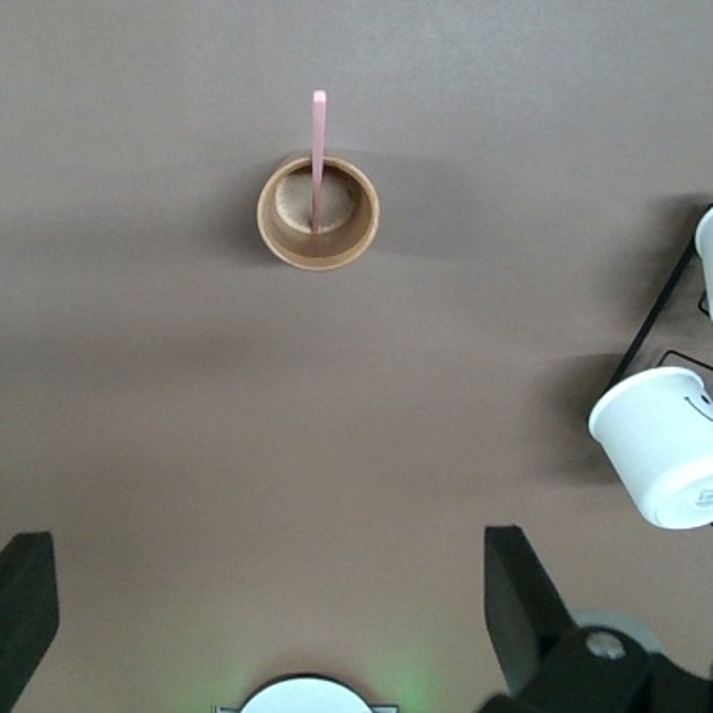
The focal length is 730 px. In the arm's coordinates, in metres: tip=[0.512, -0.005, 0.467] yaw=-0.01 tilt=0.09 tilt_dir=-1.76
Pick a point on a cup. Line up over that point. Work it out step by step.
Cup: pixel (687, 469)
Going straight down, the gripper lands at: (312, 242)
Error right in the image ≈ 0.254 m
Error up in the image ≈ -0.139 m
Image right, in the arm's axes = (cos(yaw), sin(yaw)) = (cos(-0.01), sin(-0.01)) = (1.000, -0.010)
Image up, in the arm's axes = (-sin(yaw), cos(yaw)) = (0.010, 1.000)
Move = error right * image right + error up * image up = 0.254 * (1.000, -0.010) + (-0.139) * (0.010, 1.000) = (0.253, -0.142) m
New position = tip + move = (0.512, -0.005) + (0.253, -0.142) = (0.765, -0.147) m
Distance to move = sqrt(0.253^2 + (-0.142)^2) = 0.290 m
Lined up already (within 0.02 m)? 0.290 >= 0.02, so no
